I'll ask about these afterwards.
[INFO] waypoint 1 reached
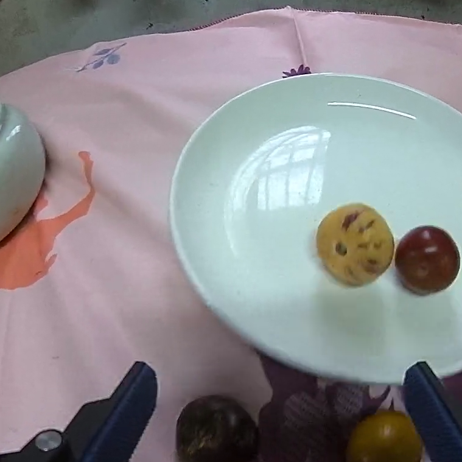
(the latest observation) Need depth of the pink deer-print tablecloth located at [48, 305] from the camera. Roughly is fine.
Approx. 9 in

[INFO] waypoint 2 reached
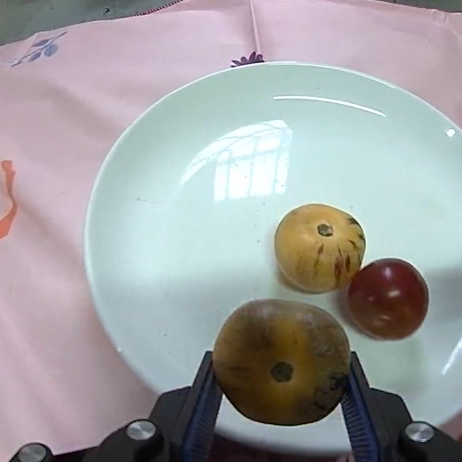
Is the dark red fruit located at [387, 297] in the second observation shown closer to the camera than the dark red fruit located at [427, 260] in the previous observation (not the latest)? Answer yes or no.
Yes

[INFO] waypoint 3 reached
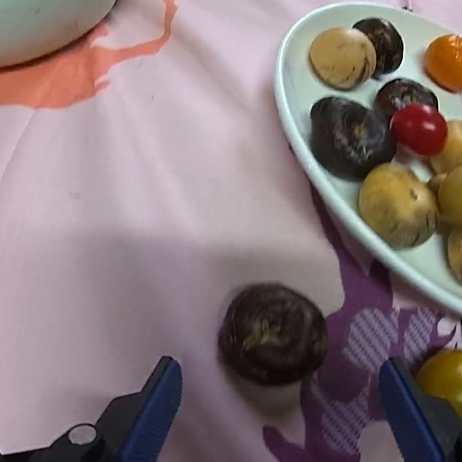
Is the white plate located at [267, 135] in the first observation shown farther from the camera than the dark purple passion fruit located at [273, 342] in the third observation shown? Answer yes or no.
Yes

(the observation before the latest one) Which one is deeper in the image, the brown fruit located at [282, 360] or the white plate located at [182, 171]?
The white plate

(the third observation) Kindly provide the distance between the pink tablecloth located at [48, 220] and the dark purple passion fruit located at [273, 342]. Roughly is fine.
Approx. 5 in

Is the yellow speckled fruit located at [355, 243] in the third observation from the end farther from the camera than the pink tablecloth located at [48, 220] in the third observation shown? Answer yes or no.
Yes

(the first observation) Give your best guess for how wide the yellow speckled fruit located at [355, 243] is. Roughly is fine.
Approx. 2 in

